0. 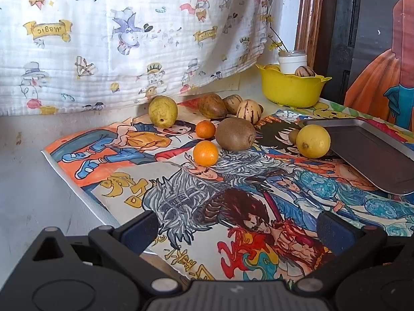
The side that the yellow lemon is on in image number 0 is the right.
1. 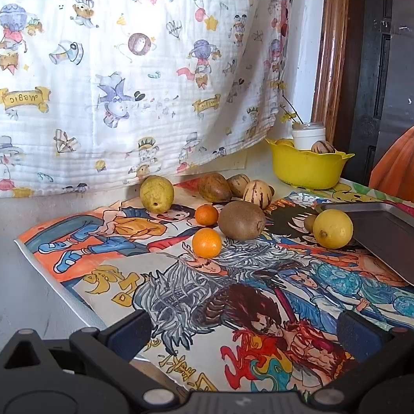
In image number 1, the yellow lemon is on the right.
